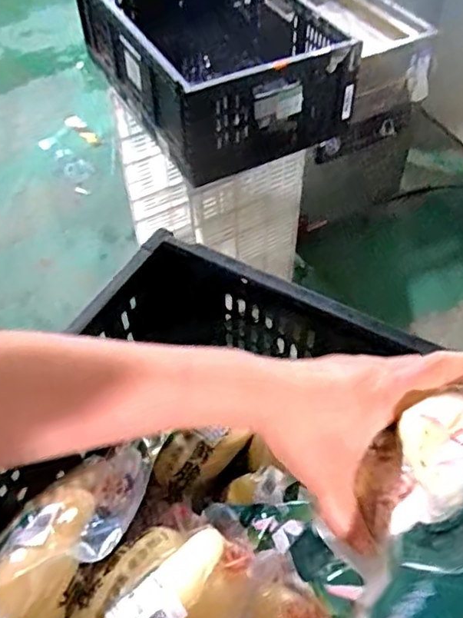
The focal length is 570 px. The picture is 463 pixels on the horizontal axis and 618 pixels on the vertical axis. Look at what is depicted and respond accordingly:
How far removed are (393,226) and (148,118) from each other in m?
1.039

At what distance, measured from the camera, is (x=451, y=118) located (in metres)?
1.914

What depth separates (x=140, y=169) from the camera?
64.92 inches

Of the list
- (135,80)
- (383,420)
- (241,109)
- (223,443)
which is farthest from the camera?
(135,80)

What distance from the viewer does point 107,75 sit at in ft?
4.490

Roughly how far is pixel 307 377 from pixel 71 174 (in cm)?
207.2

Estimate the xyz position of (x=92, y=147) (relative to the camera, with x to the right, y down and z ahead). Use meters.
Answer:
(-0.536, -0.632, 2.266)

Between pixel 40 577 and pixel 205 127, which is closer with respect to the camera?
pixel 40 577

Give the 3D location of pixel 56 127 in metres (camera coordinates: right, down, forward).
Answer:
(-0.709, -0.745, 2.387)

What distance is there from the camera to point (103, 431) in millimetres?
342

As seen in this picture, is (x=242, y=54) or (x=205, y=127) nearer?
(x=205, y=127)

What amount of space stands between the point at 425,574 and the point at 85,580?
292 mm

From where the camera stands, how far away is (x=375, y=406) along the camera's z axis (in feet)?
1.038

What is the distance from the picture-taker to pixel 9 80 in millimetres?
2597

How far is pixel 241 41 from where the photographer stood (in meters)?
1.328

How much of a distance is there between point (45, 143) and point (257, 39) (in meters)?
1.304

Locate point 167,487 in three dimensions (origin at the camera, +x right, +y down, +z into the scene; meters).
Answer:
(-0.063, 0.177, 0.578)

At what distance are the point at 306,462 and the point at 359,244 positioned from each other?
1671mm

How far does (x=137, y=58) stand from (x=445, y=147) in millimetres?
1254

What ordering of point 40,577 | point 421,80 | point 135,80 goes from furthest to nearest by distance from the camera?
point 421,80
point 135,80
point 40,577

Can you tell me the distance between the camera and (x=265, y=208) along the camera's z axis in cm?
142.4

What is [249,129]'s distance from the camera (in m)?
1.154

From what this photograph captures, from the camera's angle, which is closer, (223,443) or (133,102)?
(223,443)
